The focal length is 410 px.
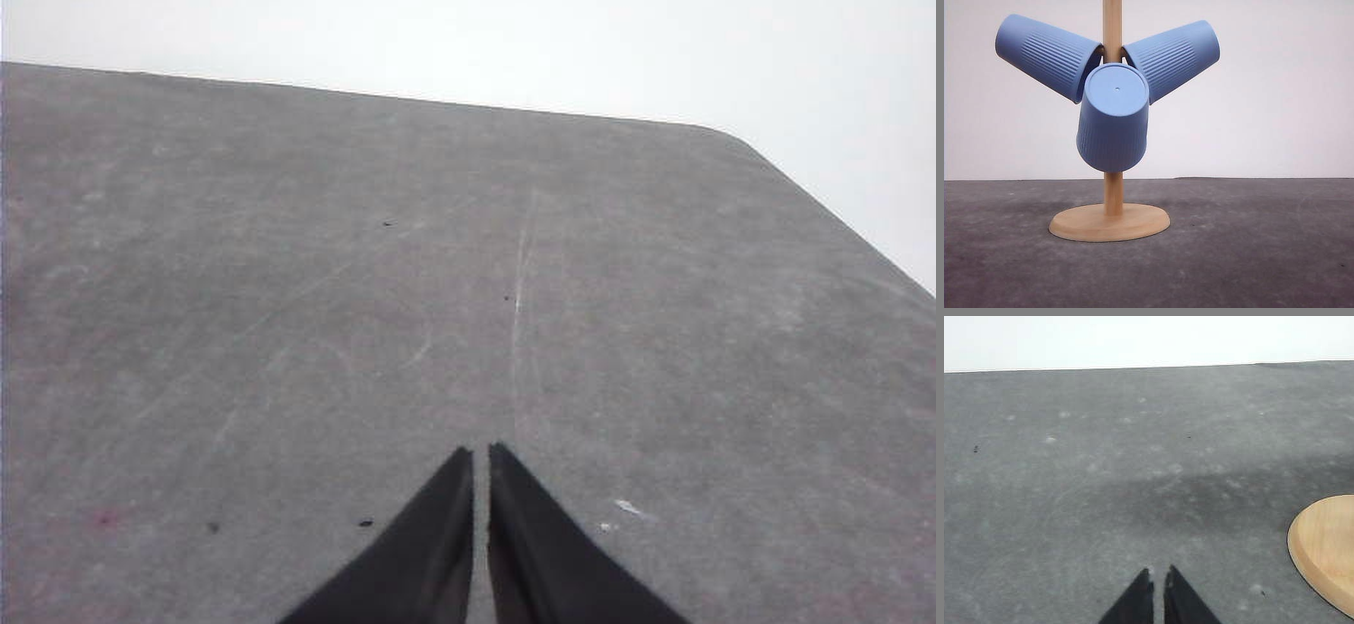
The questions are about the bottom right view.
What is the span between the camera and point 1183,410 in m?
0.56

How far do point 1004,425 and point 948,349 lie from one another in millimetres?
244

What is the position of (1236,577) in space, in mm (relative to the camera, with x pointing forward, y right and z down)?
(290, 62, 77)

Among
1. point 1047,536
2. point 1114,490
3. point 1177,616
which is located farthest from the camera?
point 1114,490

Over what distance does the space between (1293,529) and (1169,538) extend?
0.10m

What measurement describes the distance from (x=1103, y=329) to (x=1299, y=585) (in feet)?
1.78

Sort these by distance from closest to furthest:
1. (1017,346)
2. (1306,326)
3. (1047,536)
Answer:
1. (1047,536)
2. (1017,346)
3. (1306,326)

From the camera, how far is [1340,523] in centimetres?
32.8

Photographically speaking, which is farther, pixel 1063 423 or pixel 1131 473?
pixel 1063 423

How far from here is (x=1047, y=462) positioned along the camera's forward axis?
1.406 ft

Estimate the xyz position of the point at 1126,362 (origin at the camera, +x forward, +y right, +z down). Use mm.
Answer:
(725, -38, -188)

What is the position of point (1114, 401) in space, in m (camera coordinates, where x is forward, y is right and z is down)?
(0.588, -0.049, -0.098)

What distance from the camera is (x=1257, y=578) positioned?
0.29 metres

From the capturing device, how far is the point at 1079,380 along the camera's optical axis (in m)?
0.66

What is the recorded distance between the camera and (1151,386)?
0.64 meters

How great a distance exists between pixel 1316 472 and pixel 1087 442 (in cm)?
25.1

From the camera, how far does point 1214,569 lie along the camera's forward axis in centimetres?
29.6

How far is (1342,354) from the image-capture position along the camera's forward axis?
806 mm

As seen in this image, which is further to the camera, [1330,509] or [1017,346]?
[1017,346]

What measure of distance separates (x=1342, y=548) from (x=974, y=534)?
0.28 meters

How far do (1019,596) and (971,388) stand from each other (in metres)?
0.43

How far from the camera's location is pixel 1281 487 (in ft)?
1.30

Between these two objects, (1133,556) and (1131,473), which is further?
(1131,473)
